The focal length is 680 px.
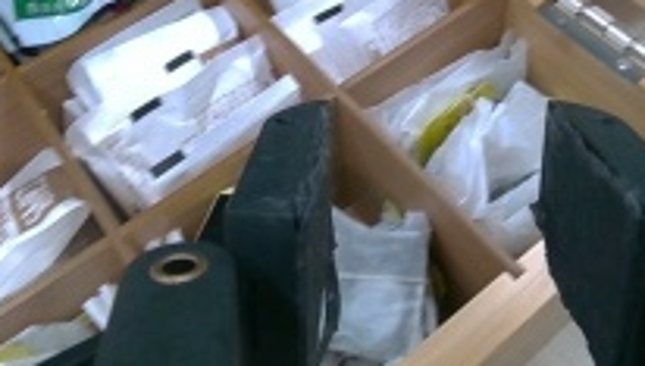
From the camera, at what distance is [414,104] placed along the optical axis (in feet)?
0.66

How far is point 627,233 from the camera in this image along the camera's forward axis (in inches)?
2.77

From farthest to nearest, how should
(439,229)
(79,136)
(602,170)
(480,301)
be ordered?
(79,136) > (439,229) > (480,301) > (602,170)

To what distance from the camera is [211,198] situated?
0.19 metres

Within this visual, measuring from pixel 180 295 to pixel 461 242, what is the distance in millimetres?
120

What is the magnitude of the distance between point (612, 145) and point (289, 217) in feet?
0.14

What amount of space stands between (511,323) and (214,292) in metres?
0.11

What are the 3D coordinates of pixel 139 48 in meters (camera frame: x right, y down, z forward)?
(-0.058, -0.043, 0.219)

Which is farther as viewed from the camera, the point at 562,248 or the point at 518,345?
the point at 518,345

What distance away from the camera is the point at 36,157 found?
23.2cm

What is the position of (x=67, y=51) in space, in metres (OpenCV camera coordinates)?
(-0.078, -0.041, 0.212)

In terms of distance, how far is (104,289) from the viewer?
174 mm

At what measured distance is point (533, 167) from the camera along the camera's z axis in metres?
0.19

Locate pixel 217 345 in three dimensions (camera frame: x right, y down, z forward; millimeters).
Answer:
(-9, 14, 60)

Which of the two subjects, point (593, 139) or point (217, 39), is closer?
point (593, 139)

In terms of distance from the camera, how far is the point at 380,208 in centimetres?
20.3

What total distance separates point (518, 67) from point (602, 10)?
0.03 m

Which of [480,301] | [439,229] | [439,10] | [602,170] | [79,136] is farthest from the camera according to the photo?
[439,10]

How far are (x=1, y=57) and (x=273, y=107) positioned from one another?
3.35 inches

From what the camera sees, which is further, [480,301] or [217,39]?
[217,39]

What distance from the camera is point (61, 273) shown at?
0.17 m

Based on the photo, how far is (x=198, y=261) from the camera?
0.07 m

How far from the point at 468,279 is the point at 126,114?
4.39 inches
